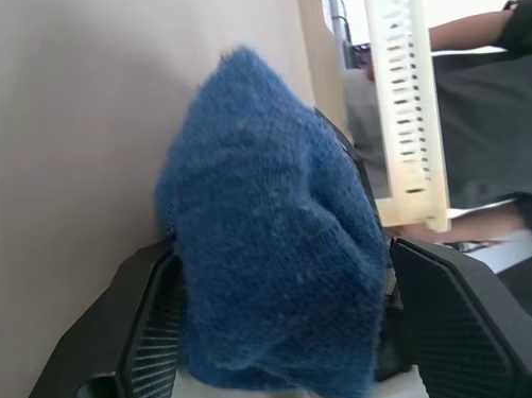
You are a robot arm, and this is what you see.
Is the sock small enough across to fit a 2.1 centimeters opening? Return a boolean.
false
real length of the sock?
7.8 centimeters
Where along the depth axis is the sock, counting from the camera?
7.9 centimeters
